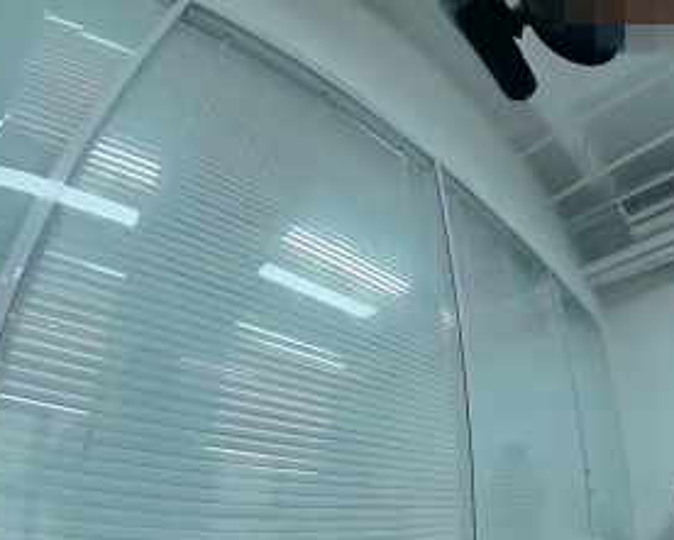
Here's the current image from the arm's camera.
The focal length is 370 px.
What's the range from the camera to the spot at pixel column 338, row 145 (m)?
It's roughly 1.204m from the lens.
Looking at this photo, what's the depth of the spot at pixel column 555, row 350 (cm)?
Depth: 172.8cm.
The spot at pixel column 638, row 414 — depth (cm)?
I'd estimate 229.7cm.
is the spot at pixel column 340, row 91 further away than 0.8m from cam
Yep.
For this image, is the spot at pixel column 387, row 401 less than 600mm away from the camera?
Nope.
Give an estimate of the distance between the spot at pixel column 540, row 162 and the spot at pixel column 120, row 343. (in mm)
About 3287mm, straight-line.
